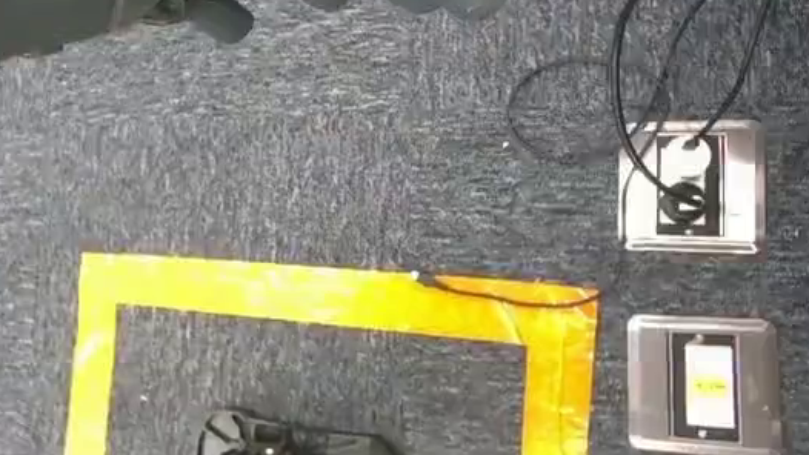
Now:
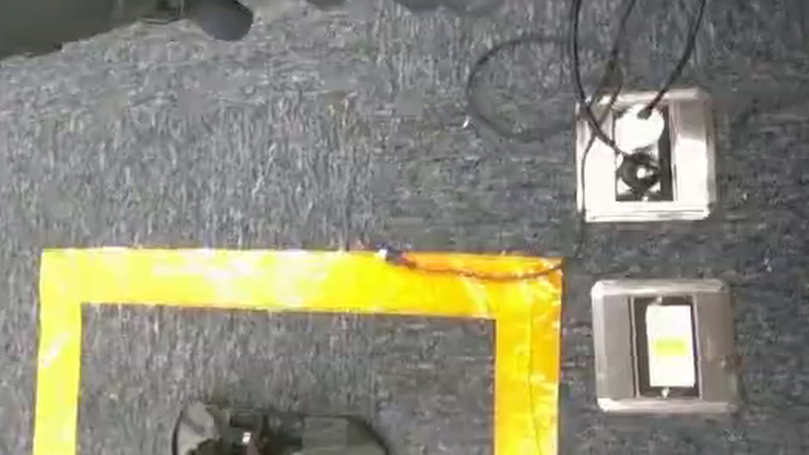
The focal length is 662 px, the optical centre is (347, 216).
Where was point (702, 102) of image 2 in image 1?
[754, 133]
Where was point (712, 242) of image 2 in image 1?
[759, 279]
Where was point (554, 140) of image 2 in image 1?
[596, 166]
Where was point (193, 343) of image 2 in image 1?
[222, 351]
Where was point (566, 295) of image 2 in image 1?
[601, 327]
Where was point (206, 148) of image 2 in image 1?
[245, 158]
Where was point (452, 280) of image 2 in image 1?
[484, 304]
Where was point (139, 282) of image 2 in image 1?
[173, 287]
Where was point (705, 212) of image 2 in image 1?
[752, 249]
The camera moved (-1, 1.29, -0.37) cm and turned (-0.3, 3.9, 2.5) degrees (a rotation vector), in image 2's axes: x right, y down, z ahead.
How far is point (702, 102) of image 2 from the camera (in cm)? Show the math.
Match in image 1: (754, 133)
Lens distortion: small
Without the rotation = (754, 133) rotated by (0.3, -3.9, -2.5) degrees = (691, 117)
Parallax in y = 117 - 102 = 15 px
Pixels from centre = 117 - 216 = -99 px
Depth = (focal length * move down - pixels from centre * move ahead) / parallax = (662 * 1.29 - (-99) * (-0.37)) / 15 = (853.98 - 36.63) / 15 = 817.35 / 15 = 54.5 cm
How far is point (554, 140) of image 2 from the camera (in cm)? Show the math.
Match in image 1: (596, 166)
Lens distortion: small
Without the rotation = (596, 166) rotated by (0.3, -3.9, -2.5) degrees = (543, 154)
Parallax in y = 154 - 140 = 14 px
Pixels from centre = 154 - 216 = -62 px
Depth = (focal length * move down - pixels from centre * move ahead) / parallax = (662 * 1.29 - (-62) * (-0.37)) / 14 = (853.98 - 22.94) / 14 = 831.04 / 14 = 59.4 cm
